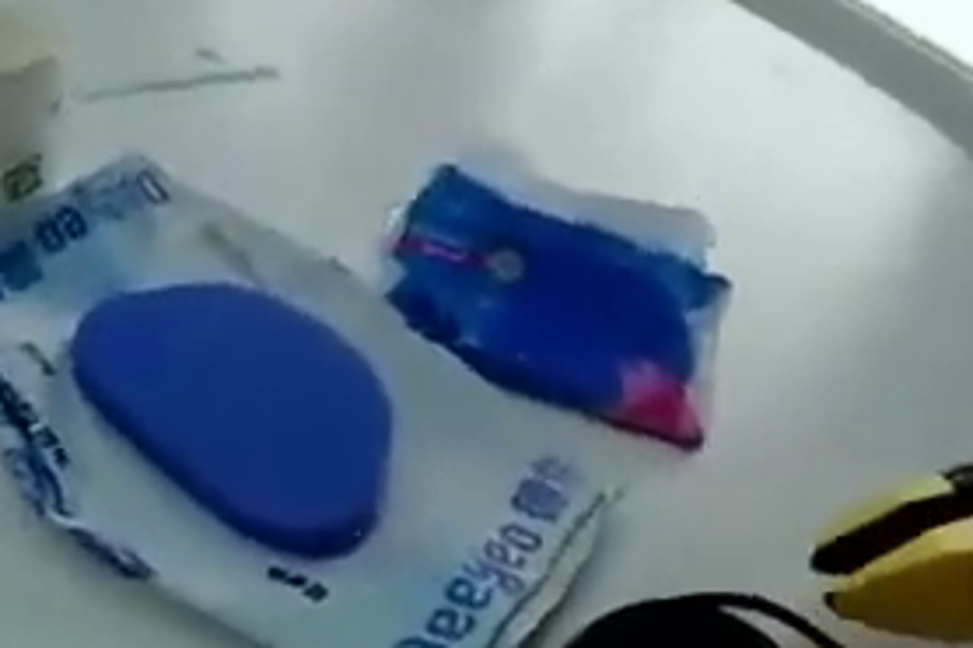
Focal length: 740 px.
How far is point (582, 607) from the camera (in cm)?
20.1
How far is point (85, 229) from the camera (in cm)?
22.6
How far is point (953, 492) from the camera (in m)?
0.19
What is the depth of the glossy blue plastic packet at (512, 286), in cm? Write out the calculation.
True size ≈ 13.3 cm
Edge pixels: (388, 255), (714, 337)
Size in the image = sqrt((714 - 388)^2 + (337 - 255)^2) = 336 px
Distance = focal length * true size / size in the image = 740 * 13.3 / 336 = 29.3 cm
